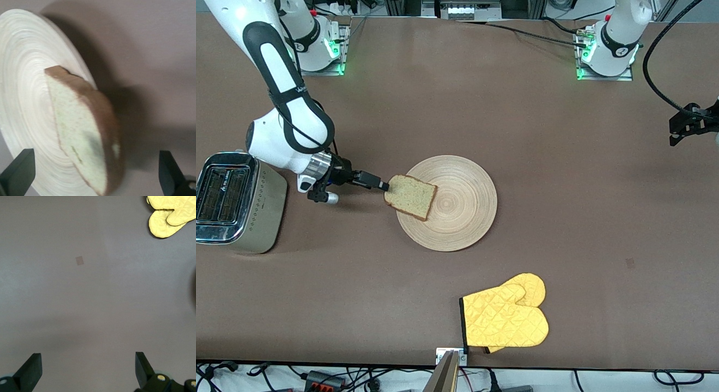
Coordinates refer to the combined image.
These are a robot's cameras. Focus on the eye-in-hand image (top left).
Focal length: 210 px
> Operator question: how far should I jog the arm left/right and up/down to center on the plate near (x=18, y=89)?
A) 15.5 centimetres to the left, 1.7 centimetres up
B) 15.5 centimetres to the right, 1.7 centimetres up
A) 15.5 centimetres to the left, 1.7 centimetres up
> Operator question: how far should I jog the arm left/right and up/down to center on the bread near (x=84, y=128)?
1.4 centimetres to the left, 1.3 centimetres up
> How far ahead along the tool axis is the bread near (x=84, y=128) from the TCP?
2.5 centimetres
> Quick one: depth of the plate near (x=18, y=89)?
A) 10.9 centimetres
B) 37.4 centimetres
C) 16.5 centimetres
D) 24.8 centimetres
B) 37.4 centimetres
